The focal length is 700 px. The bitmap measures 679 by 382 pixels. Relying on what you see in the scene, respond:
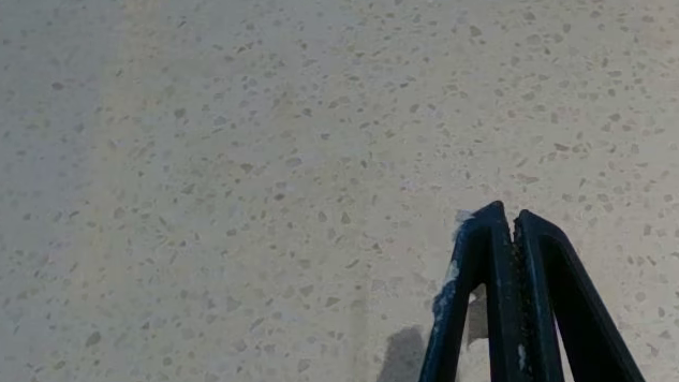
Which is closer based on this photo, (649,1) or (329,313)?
(329,313)

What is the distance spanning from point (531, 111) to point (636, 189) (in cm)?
4.7

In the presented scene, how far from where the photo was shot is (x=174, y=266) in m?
0.239

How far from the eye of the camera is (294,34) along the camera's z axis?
28.2 centimetres

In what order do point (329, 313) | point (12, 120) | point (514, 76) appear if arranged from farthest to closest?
point (12, 120) > point (514, 76) > point (329, 313)

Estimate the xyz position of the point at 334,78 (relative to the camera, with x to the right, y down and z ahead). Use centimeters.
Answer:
(-0.1, -4.2, 26.8)

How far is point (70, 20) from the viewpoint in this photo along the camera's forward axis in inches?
12.07

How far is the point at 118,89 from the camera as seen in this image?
0.930ft

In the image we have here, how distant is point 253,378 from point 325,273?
40 millimetres

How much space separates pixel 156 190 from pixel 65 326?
54 mm

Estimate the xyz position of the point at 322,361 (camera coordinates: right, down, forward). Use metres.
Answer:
(-0.005, 0.053, 0.213)

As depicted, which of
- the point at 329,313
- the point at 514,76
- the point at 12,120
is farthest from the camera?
the point at 12,120

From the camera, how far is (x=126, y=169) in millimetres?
263

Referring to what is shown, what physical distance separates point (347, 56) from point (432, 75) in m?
0.035

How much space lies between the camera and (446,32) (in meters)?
0.270

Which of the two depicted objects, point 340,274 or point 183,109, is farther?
point 183,109

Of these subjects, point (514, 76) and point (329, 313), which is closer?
point (329, 313)

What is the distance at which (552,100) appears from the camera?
0.245m

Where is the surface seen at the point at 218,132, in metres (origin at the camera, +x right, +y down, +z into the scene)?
(-0.043, -0.021, 0.265)

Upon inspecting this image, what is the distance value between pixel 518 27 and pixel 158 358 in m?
0.176

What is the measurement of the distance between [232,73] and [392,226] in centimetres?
9.3

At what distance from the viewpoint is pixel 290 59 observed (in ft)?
0.907

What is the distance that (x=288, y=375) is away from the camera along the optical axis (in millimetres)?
213
